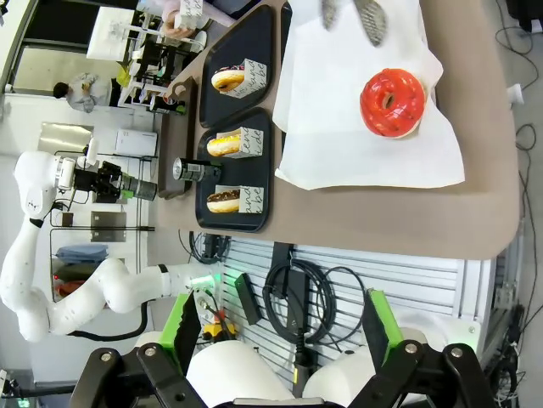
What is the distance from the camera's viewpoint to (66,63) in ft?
10.476

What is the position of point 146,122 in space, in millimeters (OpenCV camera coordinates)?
(-1841, -1275, 4119)

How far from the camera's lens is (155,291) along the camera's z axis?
0.987 m

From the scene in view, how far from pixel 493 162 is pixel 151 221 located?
14.506 ft

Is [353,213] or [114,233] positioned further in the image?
[114,233]

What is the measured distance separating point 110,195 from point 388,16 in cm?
75.6

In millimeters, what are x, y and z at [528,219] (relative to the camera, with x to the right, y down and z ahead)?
(1013, 38, 912)

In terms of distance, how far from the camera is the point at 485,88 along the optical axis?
0.944ft

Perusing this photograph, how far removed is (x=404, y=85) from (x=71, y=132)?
4.384m

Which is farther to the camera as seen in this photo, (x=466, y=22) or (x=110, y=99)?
(x=110, y=99)

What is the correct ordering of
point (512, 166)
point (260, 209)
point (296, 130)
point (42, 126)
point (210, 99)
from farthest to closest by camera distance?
point (42, 126)
point (210, 99)
point (260, 209)
point (296, 130)
point (512, 166)

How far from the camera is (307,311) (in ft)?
2.352

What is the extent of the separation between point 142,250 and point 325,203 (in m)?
4.244

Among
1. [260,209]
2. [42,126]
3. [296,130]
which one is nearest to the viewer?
[296,130]

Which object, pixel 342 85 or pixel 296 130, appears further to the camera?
pixel 296 130

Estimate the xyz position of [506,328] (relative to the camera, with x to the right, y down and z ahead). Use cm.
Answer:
(72.2, 36.5, 69.9)

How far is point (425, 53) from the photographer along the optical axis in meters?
0.301

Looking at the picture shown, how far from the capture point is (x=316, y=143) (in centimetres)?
48.4

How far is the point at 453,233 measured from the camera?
329 millimetres

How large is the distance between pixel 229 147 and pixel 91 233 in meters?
3.982

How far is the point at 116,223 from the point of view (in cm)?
395.4

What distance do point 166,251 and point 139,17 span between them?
2.819 m

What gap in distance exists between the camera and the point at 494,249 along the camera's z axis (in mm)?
286
